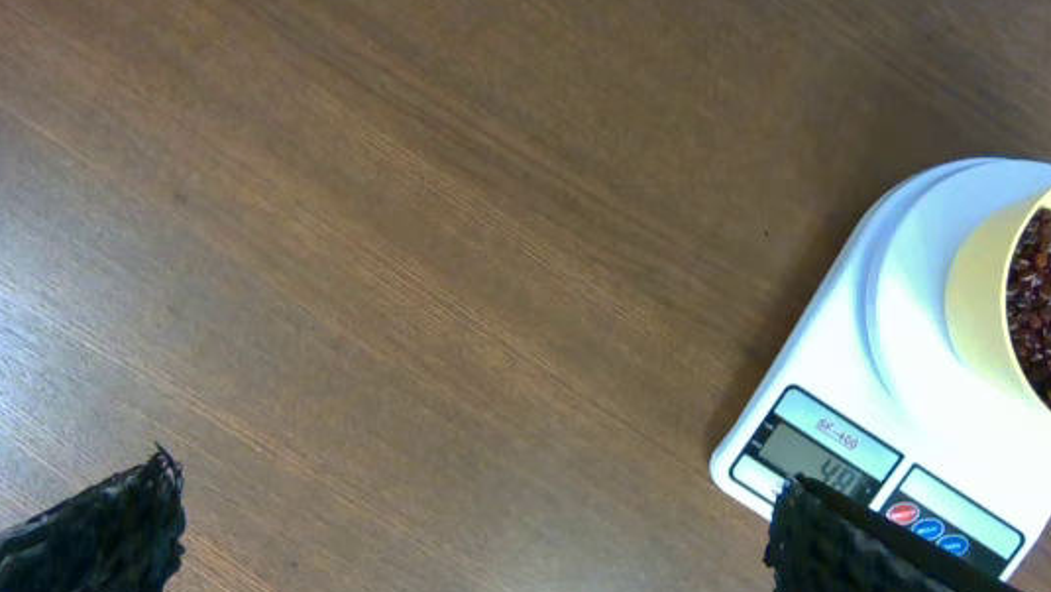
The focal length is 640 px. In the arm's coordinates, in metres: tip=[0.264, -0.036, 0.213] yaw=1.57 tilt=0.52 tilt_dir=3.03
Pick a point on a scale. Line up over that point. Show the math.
Scale: pixel (873, 417)
Going straight down, the gripper lands at: (456, 377)
Gap right in the picture ≈ 0.201 m
Gap up in the picture ≈ -0.018 m
Picture right, in the arm's axes = (cos(yaw), sin(yaw)) = (cos(1.57), sin(1.57)) = (0.001, 1.000)
Picture up, in the arm's axes = (-sin(yaw), cos(yaw)) = (-1.000, 0.001)
Move = gap right × picture right + gap up × picture up = 0.201 × (0.001, 1.000) + (-0.018) × (-1.000, 0.001) = (0.018, 0.201) m
Target = tip + move = (0.264, -0.036) + (0.018, 0.201) = (0.282, 0.165) m
Distance to move = √(0.018² + 0.201²) = 0.202 m
Lined up already (within 0.02 m)? 0.202 ≥ 0.02, so no
